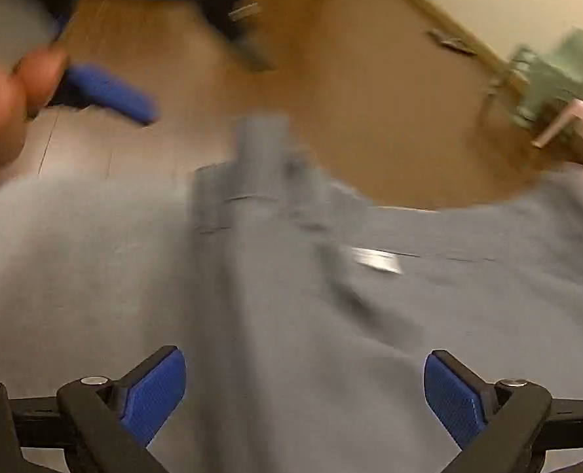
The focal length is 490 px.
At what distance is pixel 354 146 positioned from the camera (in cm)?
161.5

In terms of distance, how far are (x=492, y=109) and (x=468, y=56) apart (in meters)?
0.73

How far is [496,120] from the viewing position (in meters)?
2.19

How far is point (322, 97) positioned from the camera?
72.09 inches

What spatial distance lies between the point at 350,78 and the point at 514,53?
1.07 meters

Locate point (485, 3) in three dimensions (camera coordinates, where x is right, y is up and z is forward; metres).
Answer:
(1.169, 1.425, 2.587)

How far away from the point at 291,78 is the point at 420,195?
29.49 inches

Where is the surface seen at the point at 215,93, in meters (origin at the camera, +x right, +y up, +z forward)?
(-0.269, 0.502, 1.663)

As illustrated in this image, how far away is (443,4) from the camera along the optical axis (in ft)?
9.81

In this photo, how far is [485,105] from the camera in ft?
7.51

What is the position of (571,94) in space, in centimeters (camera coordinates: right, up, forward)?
(130.5, 67.2, 196.9)

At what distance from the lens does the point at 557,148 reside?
2136mm

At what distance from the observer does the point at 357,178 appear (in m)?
1.47

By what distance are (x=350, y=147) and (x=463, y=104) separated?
94.4cm

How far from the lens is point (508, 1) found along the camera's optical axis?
2392mm

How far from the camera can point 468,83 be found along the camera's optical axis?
2448 millimetres
